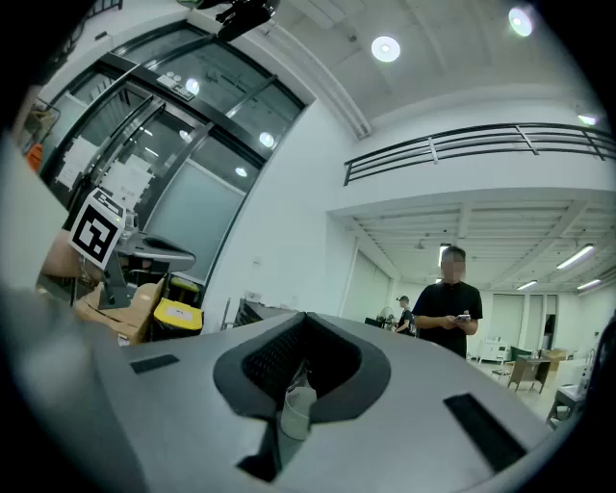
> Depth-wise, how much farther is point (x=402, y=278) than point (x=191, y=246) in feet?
12.4 ft
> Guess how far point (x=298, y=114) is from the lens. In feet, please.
7.4 ft
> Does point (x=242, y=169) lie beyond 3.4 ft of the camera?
yes
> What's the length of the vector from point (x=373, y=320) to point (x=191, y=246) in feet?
13.0 ft
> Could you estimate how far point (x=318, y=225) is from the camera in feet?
7.4 ft
